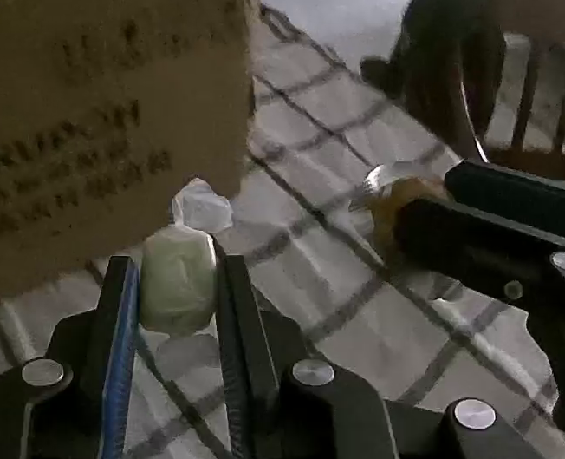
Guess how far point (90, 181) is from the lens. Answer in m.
0.21
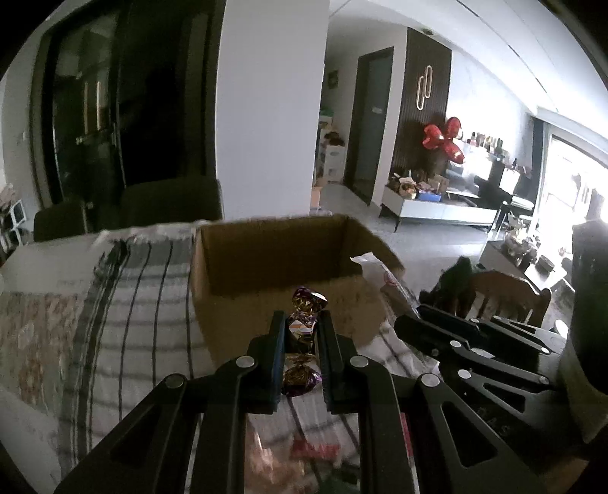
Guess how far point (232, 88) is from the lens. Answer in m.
0.98
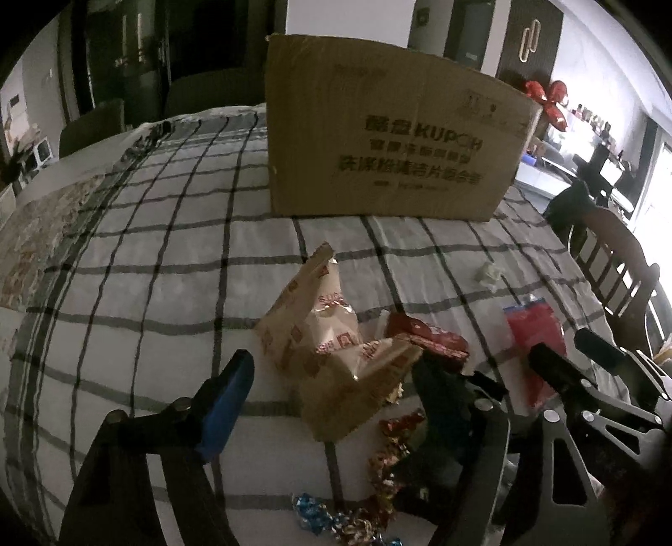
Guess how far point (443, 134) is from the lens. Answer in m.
0.16
